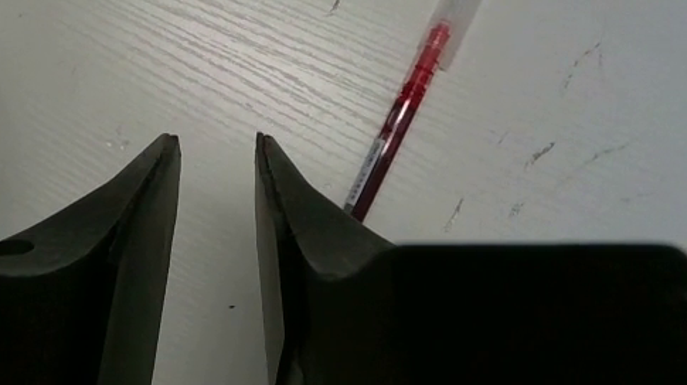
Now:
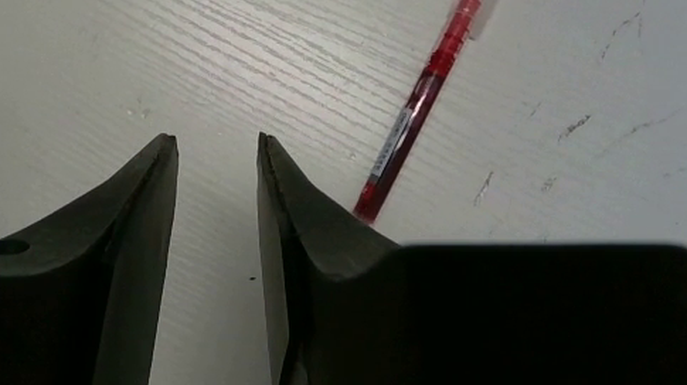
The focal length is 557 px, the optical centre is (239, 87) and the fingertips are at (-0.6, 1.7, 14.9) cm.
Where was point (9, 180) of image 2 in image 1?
out of view
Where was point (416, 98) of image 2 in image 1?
[388, 129]
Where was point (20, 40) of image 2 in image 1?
out of view
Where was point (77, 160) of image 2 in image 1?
[56, 192]
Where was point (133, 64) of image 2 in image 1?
[112, 96]
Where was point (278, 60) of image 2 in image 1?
[255, 91]
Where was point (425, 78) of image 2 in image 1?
[397, 108]
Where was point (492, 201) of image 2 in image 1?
[462, 227]
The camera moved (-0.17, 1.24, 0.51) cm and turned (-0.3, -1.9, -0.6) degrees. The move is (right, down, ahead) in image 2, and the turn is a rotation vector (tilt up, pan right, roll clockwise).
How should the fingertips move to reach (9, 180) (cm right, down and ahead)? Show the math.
Match in image 1: out of view, so can't triangulate
Depth by eye ≈ 24.5 cm
Right of the camera = (x - centre x) × depth / focal length = (9 - 239) × 24.5 / 557 = -10.1 cm
Down from the camera = (y - centre y) × depth / focal length = (180 - 87) × 24.5 / 557 = 4.1 cm
Offset = (right, down, depth) - fingertips = (-10.1, 4.1, 24.5) - (-0.6, 1.7, 14.9) = (-9.5, 2.4, 9.6) cm
Between the fingers? no
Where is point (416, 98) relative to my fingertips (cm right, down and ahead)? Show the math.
Match in image 1: (388, 129)
Lens distortion: small
With the camera's turn undone = (388, 129) rotated by (0.3, 1.9, 0.6) degrees = (407, 128)
Parallax in y = 128 - 98 = 30 px
Pixels from centre = 128 - 87 = 41 px
Depth = (focal length × move down - pixels from centre × move ahead) / parallax = (557 × 1.24 - 41 × 0.51) / 30 = (690.68 - 20.91) / 30 = 669.77 / 30 = 22.3 cm
Right of the camera = (x - centre x) × depth / focal length = (416 - 239) × 22.3 / 557 = 7.1 cm
Down from the camera = (y - centre y) × depth / focal length = (98 - 87) × 22.3 / 557 = 0.4 cm
Offset = (right, down, depth) - fingertips = (7.1, 0.4, 22.3) - (-0.6, 1.7, 14.9) = (7.7, -1.3, 7.4) cm
Between the fingers? no
